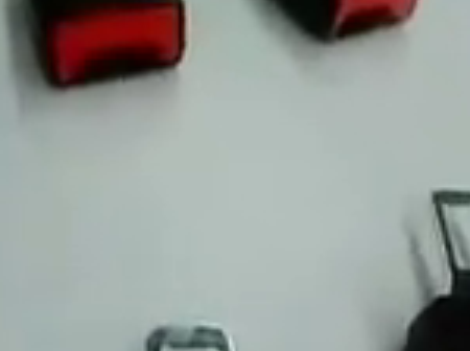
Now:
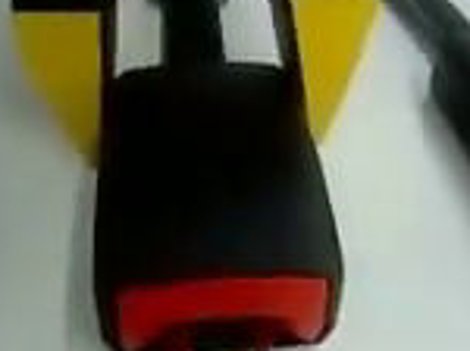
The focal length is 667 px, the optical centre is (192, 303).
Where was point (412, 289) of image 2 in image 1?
[221, 56]
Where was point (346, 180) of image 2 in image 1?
hidden
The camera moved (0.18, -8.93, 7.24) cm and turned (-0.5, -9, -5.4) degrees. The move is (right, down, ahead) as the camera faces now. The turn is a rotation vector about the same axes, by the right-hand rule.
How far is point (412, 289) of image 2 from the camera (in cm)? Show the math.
Same point in image 1: (221, 56)
Lens distortion: too large to triangulate
Depth by eye ≈ 16.3 cm
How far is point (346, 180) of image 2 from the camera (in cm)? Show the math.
Same point in image 1: hidden, so can't triangulate
Depth by eye ≈ 17.9 cm
